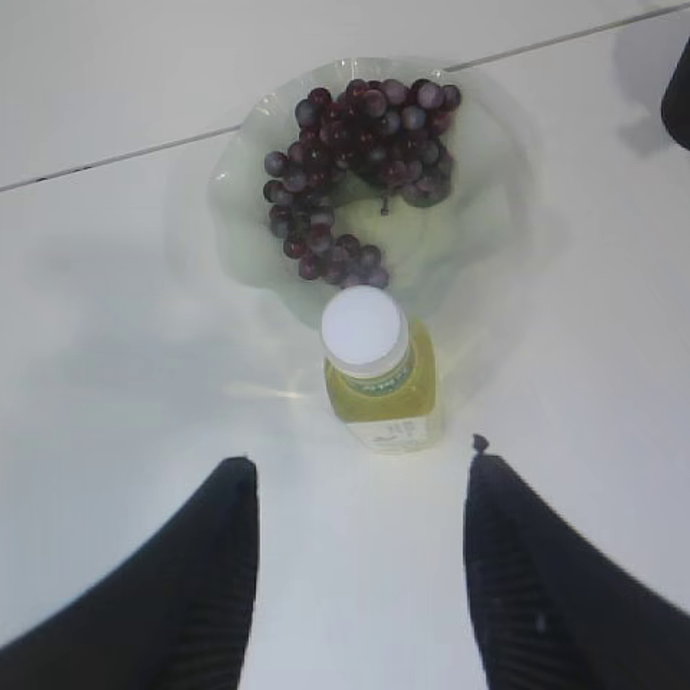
Q1. Give the lateral move that would center the gripper on the bottle seen at (378, 377). (Unit: inches)
A1. 0.4 right

Q2. How far left/right must the TCP travel to sit in line with the plate seen at (247, 216), in inches?
A2. 3.2 left

